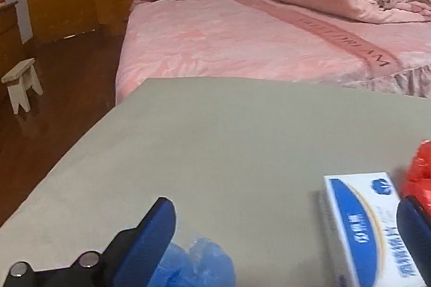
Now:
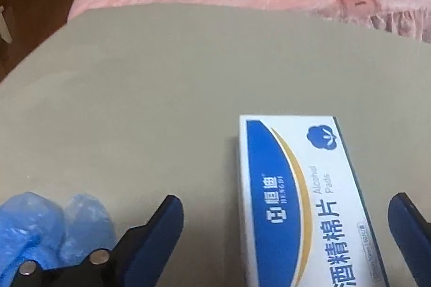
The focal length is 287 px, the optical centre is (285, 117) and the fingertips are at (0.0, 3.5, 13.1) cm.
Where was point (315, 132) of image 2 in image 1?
[376, 184]
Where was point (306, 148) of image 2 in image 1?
[371, 194]
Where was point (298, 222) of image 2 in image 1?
[375, 241]
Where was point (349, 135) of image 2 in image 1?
[394, 183]
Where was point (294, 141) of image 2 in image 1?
[363, 191]
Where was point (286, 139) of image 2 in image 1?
[358, 190]
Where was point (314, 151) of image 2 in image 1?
[377, 196]
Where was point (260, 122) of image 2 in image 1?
[339, 179]
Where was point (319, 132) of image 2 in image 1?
[378, 183]
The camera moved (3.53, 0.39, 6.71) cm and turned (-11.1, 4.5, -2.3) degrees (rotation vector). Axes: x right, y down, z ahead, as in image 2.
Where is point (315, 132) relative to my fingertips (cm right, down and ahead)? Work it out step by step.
Same point in image 1: (376, 184)
Lens distortion: too large to triangulate
Estimated depth ≈ 15.0 cm
Right of the camera = (x - centre x) · depth / focal length = (315 - 285) · 15.0 / 287 = 1.6 cm
Down from the camera = (y - centre y) · depth / focal length = (132 - 117) · 15.0 / 287 = 0.8 cm
Offset = (right, down, depth) - fingertips = (1.6, 0.8, 15.0) - (0.0, 3.5, 13.1) = (1.6, -2.7, 1.9) cm
If I closed now, would that point be between the fingertips? no
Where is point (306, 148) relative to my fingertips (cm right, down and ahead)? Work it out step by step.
Same point in image 1: (371, 194)
Lens distortion: too large to triangulate
Estimated depth ≈ 14.1 cm
Right of the camera = (x - centre x) · depth / focal length = (306 - 285) · 14.1 / 287 = 1.0 cm
Down from the camera = (y - centre y) · depth / focal length = (148 - 117) · 14.1 / 287 = 1.5 cm
Offset = (right, down, depth) - fingertips = (1.0, 1.5, 14.1) - (0.0, 3.5, 13.1) = (1.0, -2.0, 1.0) cm
If I closed now, would that point be between the fingertips? no
